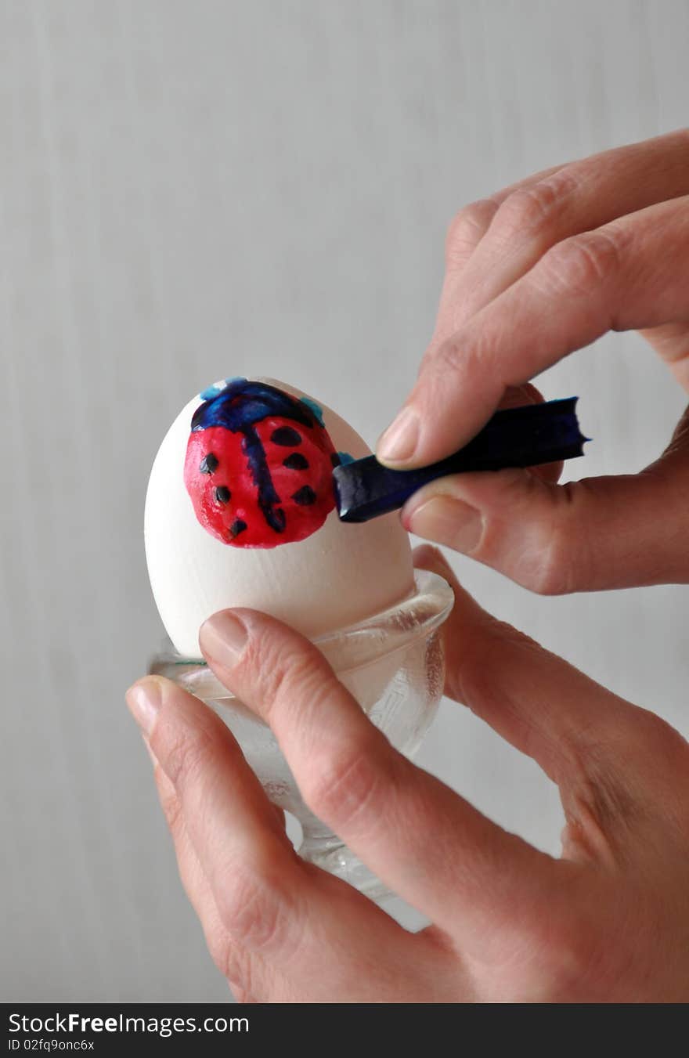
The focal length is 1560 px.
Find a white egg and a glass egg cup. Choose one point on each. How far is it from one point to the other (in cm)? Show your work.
White egg: pixel (274, 572), depth ≈ 24.9 cm
Glass egg cup: pixel (372, 678), depth ≈ 25.9 cm
Gap in the image plane ≈ 2.4 cm
Depth gap = 25.9 − 24.9 = 1.0 cm
Total distance = √(gap in the image plane² + depth gap²) = √(2.4² + 1.0²) = 2.6 cm
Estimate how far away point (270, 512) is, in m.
0.248
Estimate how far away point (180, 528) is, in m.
0.252
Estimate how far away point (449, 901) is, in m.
0.221
